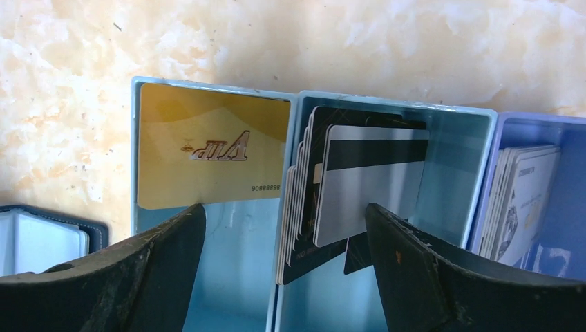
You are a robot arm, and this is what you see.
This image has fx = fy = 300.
In a straight line, how far is the gold-yellow credit card from the fingertips? Reply in plain English.
0.051 m.
Can you tell me the distance from the gripper's fingers to the blue box at (564, 223)? Reply in plain English.
Approximately 0.153 m.
